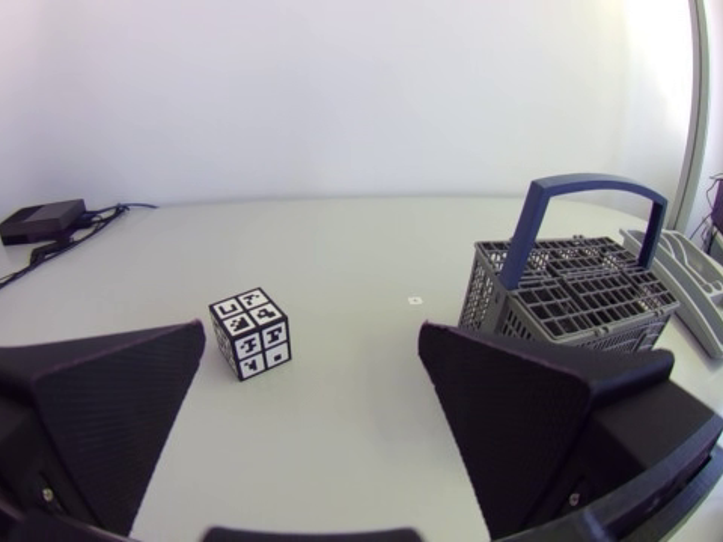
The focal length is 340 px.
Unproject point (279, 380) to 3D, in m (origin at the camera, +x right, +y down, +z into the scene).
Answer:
(-0.079, 0.110, 0.321)

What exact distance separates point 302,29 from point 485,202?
561 millimetres

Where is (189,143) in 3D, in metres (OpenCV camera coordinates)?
(-0.364, -0.272, 0.625)

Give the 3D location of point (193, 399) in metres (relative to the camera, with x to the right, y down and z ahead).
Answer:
(-0.157, 0.128, 0.284)

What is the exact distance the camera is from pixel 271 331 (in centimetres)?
31.0

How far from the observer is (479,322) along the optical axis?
303mm

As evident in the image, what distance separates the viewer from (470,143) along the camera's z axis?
2.429ft

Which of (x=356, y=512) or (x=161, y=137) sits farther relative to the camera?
(x=161, y=137)

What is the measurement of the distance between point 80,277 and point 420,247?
57.8 centimetres

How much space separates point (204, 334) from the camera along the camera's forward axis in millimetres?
99

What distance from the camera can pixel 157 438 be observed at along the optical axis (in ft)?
0.213

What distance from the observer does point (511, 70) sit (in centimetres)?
65.4

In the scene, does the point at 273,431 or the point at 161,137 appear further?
the point at 161,137

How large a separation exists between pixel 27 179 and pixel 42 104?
8.68 inches

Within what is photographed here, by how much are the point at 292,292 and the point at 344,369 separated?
0.481ft

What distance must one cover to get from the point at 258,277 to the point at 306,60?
1.473 ft

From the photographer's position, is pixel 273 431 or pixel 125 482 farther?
pixel 273 431

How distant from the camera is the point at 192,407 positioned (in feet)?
0.907

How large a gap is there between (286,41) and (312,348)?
57.9cm

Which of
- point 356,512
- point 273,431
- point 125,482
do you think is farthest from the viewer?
point 273,431

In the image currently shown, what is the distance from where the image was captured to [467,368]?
0.274 feet

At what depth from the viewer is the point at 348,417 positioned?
11.42 inches

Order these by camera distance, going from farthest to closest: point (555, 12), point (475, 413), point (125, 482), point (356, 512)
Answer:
point (555, 12) → point (356, 512) → point (475, 413) → point (125, 482)
